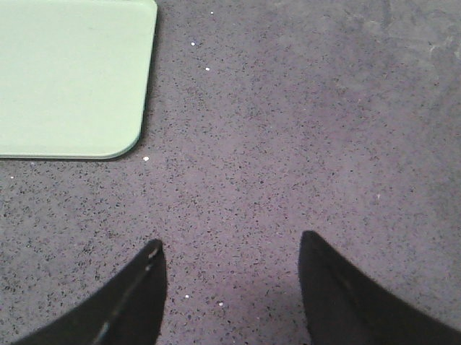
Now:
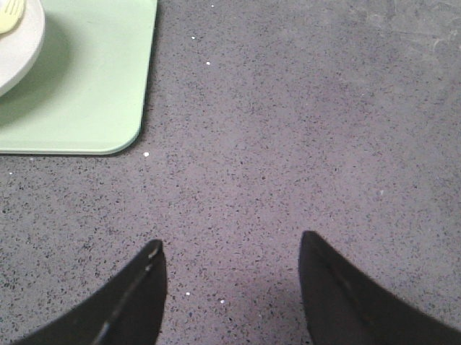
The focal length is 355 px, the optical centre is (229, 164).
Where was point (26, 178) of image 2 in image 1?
[27, 182]
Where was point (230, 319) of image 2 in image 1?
[229, 321]
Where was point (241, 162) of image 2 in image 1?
[240, 167]
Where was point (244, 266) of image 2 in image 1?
[243, 269]
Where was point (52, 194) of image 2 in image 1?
[52, 198]
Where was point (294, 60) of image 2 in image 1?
[292, 66]
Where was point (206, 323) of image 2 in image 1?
[205, 326]
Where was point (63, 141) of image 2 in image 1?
[64, 145]
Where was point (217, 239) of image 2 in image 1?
[215, 243]
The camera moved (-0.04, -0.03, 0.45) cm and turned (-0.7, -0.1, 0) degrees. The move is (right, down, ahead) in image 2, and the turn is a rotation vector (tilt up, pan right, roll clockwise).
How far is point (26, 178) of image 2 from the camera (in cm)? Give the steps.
In image 1: (27, 182)
Lens distortion: small
Corrected for the turn = (27, 182) rotated by (0.7, 0.1, 0) degrees = (28, 178)
Parallax in x = 28 - 26 = 2 px, too small to triangulate
Estimated depth ≈ 32.9 cm
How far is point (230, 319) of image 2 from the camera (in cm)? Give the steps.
In image 1: (229, 321)
Lens distortion: small
Corrected for the turn = (229, 321) rotated by (0.7, 0.1, 0) degrees = (230, 316)
Parallax in y = 316 - 319 = -3 px, too small to triangulate
Estimated depth ≈ 27.5 cm
